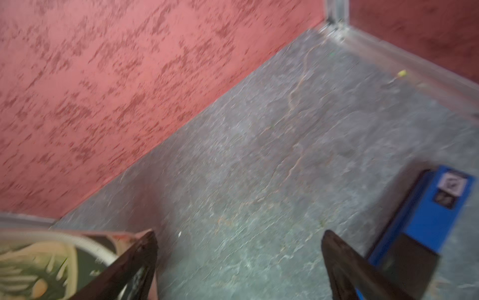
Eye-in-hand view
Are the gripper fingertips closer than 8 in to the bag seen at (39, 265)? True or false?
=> false
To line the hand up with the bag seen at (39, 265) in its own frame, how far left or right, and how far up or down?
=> left by 9.0 in, down by 4.4 in
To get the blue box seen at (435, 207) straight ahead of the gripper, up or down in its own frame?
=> down
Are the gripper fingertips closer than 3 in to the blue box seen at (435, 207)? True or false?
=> false
